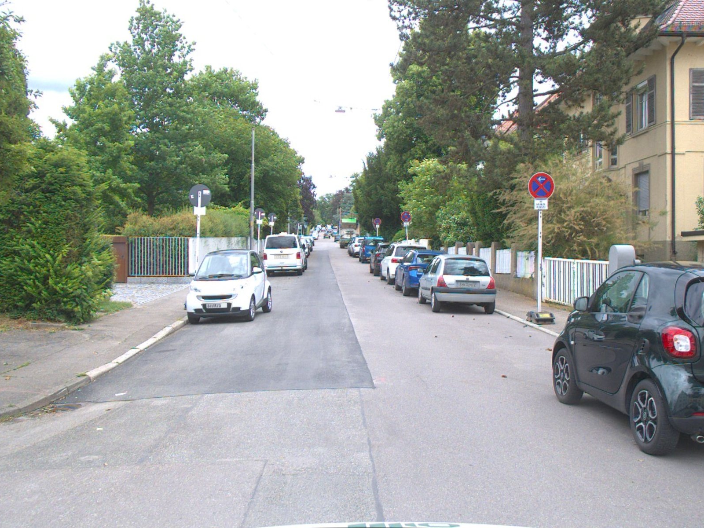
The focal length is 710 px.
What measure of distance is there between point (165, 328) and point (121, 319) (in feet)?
6.13

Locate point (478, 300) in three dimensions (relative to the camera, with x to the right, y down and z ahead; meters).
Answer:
(3.16, 0.87, 17.71)

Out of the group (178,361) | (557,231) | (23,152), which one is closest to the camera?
(23,152)

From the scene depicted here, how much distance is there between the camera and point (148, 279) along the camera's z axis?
27.4 metres

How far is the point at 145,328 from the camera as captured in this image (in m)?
14.1

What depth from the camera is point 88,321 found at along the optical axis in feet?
48.6

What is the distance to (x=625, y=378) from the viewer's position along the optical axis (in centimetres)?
639

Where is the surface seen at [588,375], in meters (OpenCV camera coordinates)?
(2.71, 1.22, 8.07)

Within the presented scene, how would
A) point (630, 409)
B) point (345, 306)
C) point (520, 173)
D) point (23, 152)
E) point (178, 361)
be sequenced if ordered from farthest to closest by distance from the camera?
point (520, 173), point (345, 306), point (178, 361), point (23, 152), point (630, 409)

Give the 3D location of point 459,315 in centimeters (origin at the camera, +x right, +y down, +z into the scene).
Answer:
(262, 119, 1728)

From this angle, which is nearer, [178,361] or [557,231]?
[178,361]

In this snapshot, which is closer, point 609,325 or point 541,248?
point 609,325

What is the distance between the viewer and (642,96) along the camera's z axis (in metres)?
24.7

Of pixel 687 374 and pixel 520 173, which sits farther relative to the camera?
pixel 520 173

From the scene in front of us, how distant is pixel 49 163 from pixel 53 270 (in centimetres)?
204

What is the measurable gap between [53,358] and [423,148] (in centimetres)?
4763

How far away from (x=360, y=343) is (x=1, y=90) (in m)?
6.34

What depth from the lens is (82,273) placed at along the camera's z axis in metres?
14.5

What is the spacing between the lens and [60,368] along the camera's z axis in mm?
9903

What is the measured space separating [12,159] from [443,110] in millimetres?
18738

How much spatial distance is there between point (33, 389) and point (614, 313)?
21.6 feet

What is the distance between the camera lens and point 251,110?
59989 mm

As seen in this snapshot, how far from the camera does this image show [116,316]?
1589 centimetres
